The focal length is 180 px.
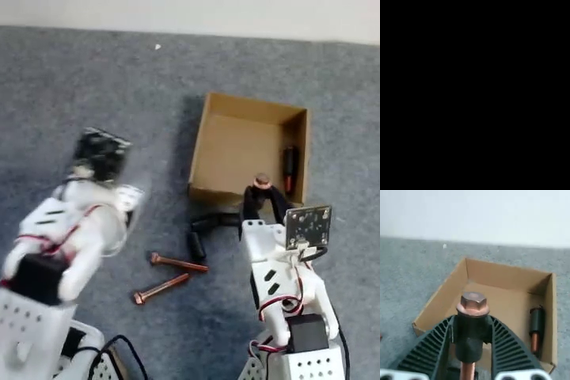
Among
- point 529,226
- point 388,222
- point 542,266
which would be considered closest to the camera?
point 542,266

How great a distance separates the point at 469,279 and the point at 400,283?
0.135m

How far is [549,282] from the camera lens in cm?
28.1

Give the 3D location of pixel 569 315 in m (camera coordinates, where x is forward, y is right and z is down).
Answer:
(0.276, 0.145, 0.047)

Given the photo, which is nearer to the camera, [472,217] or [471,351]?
[471,351]

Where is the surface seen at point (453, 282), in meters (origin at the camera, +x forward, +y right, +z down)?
(0.282, -0.035, -0.004)

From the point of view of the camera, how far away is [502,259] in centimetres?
41.3

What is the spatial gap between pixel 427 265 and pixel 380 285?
102 mm

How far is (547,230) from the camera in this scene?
0.437 metres

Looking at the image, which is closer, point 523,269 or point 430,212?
point 523,269

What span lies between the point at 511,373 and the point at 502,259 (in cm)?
35.4

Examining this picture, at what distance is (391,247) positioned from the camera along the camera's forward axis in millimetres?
467

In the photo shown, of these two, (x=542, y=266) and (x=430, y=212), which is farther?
(x=430, y=212)

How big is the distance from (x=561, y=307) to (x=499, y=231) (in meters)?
0.252

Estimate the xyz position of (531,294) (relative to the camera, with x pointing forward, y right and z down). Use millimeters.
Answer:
(313, 99, 16)

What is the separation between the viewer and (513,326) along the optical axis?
0.259 metres

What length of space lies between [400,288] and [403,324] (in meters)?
0.091

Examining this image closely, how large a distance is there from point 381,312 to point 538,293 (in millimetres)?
262

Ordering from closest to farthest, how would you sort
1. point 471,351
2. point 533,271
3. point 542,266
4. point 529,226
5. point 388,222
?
point 471,351, point 533,271, point 542,266, point 529,226, point 388,222

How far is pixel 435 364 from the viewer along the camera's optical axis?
0.082 meters

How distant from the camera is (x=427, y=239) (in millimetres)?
497

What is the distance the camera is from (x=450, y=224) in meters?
0.461

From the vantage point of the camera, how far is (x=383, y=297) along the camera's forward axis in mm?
314
